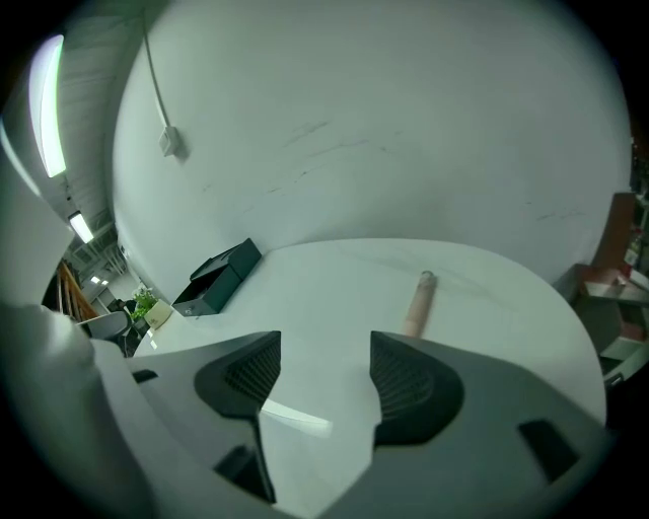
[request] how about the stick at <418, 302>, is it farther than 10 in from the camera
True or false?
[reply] False.
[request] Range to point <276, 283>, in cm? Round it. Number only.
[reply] 33
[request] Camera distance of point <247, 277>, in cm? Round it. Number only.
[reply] 42
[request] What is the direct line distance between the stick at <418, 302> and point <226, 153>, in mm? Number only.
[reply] 577
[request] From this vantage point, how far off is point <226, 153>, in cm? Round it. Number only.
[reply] 36
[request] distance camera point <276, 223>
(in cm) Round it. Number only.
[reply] 46
